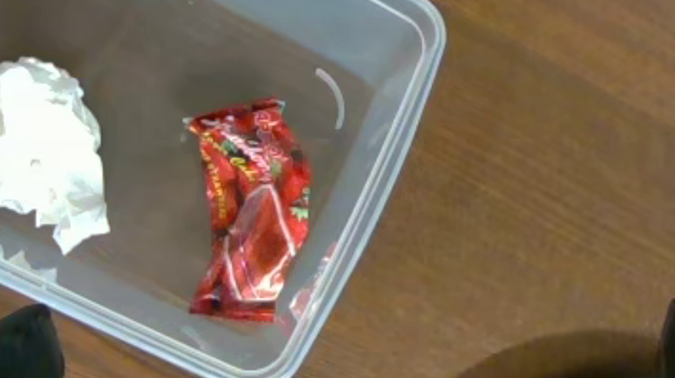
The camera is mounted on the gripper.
Q: Given the gripper's current pointing direction, how far ahead of the fingertips is the red wrapper at (255, 164)?
A: About 20.7 cm along the axis.
Q: Along the approach direction, how far must the gripper still advance to reach the tissue wad at (18, 160)?
A: 18.4 cm ahead.
Q: How should I move, left or right, to get my gripper in line with the red wrapper at (255, 164)?
A: From what I can see, left.
Q: Does the end effector need a leftward or rightward shift to align with the tissue wad at (18, 160)?
A: For the tissue wad at (18, 160), it's left.
